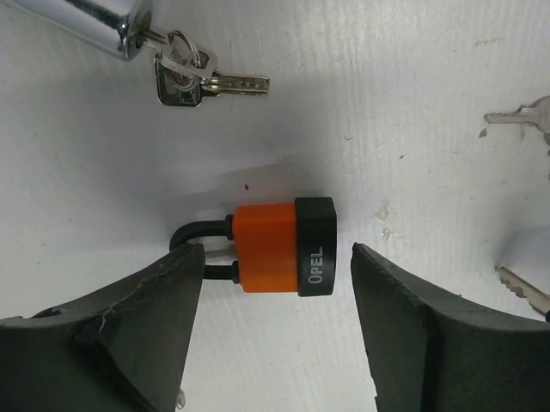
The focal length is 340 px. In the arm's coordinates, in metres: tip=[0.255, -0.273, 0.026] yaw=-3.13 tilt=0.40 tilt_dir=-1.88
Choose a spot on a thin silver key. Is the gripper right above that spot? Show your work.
Thin silver key: pixel (535, 113)
Where the gripper would land: (275, 250)
Gap right in the picture ≈ 0.108 m
Gap up in the picture ≈ 0.056 m
Picture right, in the arm's axes = (cos(yaw), sin(yaw)) = (cos(-3.13), sin(-3.13)) = (-1.000, -0.012)
Picture up, in the arm's axes = (-sin(yaw), cos(yaw)) = (0.012, -1.000)
Move = gap right × picture right + gap up × picture up = 0.108 × (-1.000, -0.012) + 0.056 × (0.012, -1.000) = (-0.107, -0.057) m
Target = tip + move = (0.255, -0.273) + (-0.107, -0.057) = (0.148, -0.330) m
Length of the move = √((-0.107)² + (-0.057)²) = 0.121 m
Lined up (within 0.02 m)? 0.121 ≥ 0.02, so no
